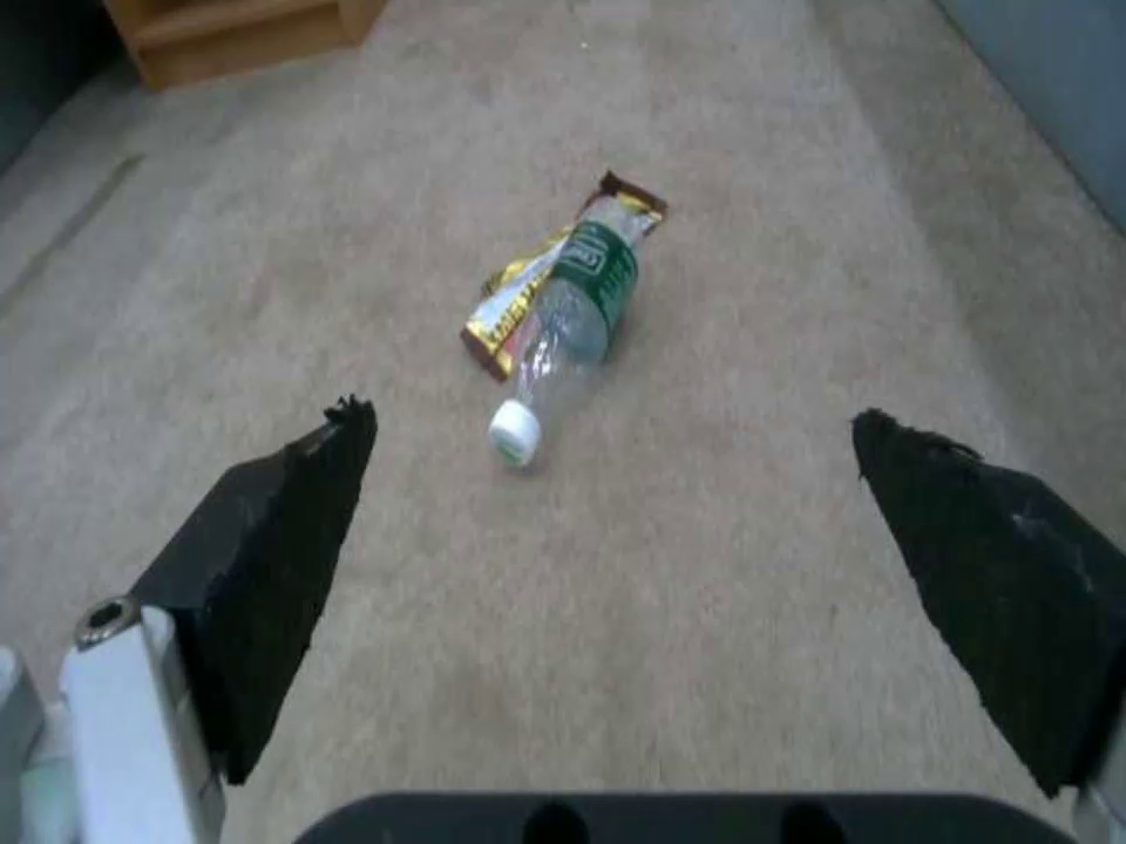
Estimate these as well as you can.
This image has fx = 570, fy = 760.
To grasp the bottle at <569, 328>, the gripper must open about 6 centimeters.
The wrapper at <507, 315> is at a depth of 46 centimeters.
